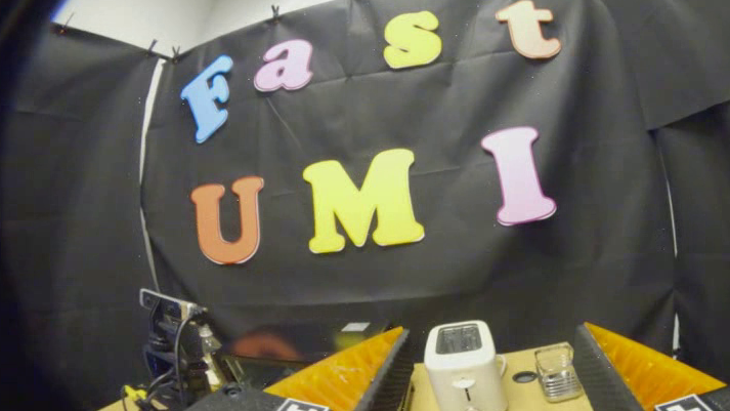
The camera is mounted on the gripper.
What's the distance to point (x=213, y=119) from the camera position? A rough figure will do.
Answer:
113 centimetres.
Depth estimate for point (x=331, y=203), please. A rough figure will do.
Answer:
101 centimetres.
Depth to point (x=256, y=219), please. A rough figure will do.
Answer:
105 centimetres.
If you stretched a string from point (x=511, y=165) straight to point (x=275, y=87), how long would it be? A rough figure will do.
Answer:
86 centimetres.
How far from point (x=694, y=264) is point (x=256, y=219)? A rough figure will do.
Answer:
132 centimetres.
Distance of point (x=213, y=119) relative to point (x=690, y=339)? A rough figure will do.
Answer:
179 centimetres.
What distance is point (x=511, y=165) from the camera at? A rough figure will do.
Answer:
84 centimetres.
